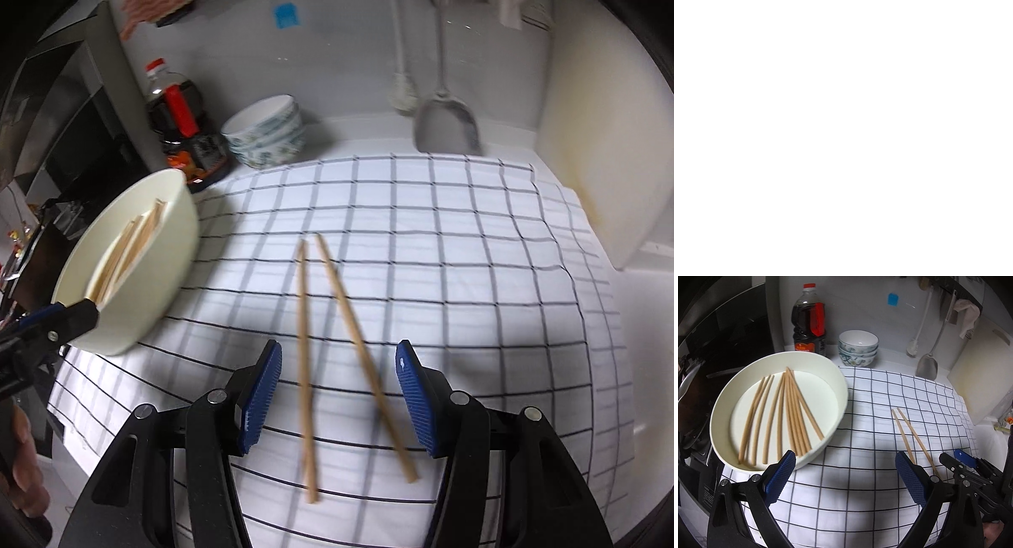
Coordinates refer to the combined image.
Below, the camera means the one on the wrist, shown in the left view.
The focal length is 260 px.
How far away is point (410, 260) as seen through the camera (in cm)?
23.1

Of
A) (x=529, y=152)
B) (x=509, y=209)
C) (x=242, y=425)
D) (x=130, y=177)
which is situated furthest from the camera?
(x=130, y=177)

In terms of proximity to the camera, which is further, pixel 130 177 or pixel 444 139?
pixel 130 177

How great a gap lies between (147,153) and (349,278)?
0.480m

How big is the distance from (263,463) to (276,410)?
0.044 meters

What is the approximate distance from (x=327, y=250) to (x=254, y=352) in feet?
0.389

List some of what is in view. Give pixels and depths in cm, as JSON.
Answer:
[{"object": "checked cloth", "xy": [464, 269], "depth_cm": 21.4}]

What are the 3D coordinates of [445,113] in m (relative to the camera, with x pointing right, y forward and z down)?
(0.139, 0.270, -0.211)

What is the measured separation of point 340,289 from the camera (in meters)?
0.226

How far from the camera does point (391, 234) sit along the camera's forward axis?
9.98 inches

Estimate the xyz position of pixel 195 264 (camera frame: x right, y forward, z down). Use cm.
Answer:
(-17.0, 28.1, -1.2)

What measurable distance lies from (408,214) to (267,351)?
0.217 metres

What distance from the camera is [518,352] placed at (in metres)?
0.161

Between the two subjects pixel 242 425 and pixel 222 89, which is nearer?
pixel 242 425

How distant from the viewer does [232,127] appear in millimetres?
324

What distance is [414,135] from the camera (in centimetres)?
30.8

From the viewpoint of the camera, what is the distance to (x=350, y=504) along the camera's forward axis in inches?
4.78

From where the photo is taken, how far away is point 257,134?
0.297m
